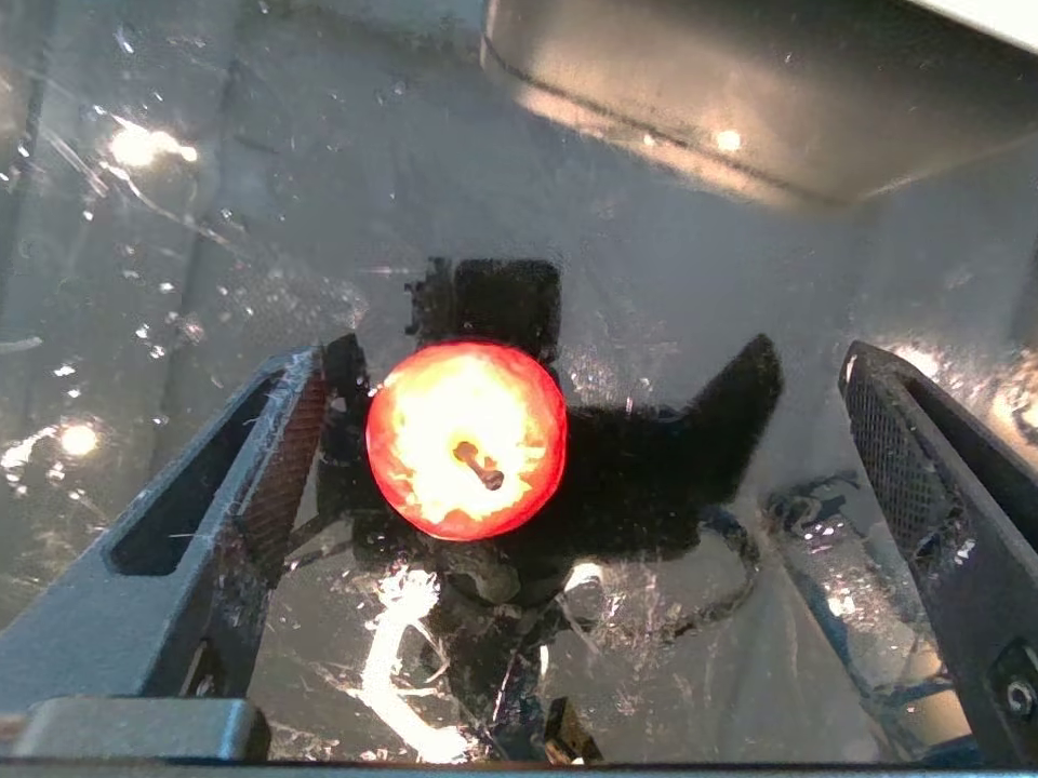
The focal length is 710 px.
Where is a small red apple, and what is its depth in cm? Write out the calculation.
Location: (467, 412)
Opposite edges: (466, 341), (466, 539)
Size in pixels = 539 - 341 = 198 px
Physical size ≈ 3.2 cm
Distance = focal length × physical size / size in pixels = 710 × 3.2 / 198 = 11.5 cm
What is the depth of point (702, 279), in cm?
14.1
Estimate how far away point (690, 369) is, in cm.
14.3
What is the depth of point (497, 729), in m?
0.147
